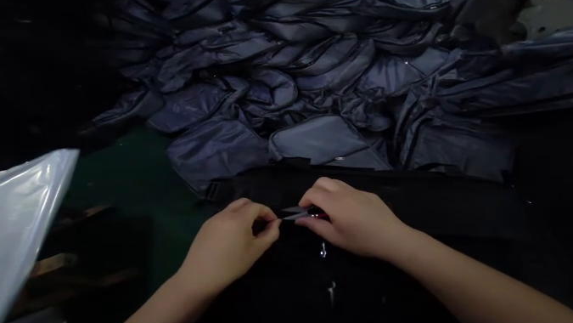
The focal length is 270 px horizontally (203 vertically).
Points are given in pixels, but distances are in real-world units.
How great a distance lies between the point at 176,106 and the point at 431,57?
116.3 cm

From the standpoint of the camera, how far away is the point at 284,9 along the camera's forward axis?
3.068 feet

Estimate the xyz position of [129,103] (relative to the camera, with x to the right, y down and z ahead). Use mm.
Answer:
(-653, -321, 1108)

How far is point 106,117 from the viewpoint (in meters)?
1.066

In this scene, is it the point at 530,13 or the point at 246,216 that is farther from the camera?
the point at 530,13

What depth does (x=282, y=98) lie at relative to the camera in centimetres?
102.9

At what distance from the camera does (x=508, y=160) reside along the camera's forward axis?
0.892 metres

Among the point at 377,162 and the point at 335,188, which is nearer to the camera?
the point at 335,188

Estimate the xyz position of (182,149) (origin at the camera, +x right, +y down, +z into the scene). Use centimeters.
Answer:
(-37.5, -6.3, 99.8)

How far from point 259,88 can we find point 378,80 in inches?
20.15

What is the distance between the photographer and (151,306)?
0.282 meters

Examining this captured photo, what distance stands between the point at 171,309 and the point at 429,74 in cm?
119.6

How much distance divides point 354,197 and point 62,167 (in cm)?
68.5

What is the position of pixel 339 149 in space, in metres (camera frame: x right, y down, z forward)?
(0.181, -0.056, 0.913)

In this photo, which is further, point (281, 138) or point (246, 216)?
point (281, 138)

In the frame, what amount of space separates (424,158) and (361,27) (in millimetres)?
803

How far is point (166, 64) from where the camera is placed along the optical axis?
126.1cm

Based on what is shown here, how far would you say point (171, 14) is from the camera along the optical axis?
1120mm

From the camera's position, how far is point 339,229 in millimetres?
307

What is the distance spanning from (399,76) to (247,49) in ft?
2.172

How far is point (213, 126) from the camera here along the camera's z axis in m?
1.052
